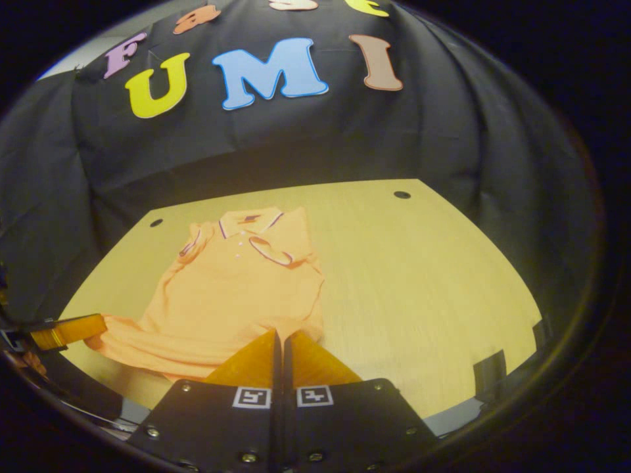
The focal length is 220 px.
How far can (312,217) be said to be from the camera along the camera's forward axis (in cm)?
53.4

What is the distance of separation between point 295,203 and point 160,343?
523 mm

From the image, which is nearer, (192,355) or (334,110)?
(192,355)

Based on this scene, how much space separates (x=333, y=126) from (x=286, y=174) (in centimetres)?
25.0

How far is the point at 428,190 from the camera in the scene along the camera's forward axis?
64.8 centimetres

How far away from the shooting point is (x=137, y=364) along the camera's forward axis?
0.471 ft

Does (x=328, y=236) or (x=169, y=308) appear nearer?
(x=169, y=308)

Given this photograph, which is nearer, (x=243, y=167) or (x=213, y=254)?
(x=213, y=254)

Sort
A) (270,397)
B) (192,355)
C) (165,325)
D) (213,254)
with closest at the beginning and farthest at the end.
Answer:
(270,397) → (192,355) → (165,325) → (213,254)

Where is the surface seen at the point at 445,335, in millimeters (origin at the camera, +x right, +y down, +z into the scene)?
(204, 161, 235)

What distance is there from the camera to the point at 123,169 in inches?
21.93

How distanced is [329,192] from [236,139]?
14.45 inches

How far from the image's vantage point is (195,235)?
45.6cm

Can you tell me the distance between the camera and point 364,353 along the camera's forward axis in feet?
0.767

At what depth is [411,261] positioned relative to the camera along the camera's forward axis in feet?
1.233

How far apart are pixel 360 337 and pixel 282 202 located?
48.1 cm

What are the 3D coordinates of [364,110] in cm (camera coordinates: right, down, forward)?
(18.2, -46.8, 56.7)

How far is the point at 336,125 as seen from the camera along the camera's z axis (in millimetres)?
596

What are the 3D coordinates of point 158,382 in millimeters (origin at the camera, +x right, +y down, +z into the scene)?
(-201, 229, 155)

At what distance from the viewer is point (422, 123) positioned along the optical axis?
581 millimetres

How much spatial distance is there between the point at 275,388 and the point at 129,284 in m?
0.484

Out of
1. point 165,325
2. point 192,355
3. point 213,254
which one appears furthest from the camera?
point 213,254

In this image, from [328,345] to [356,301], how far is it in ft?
0.298
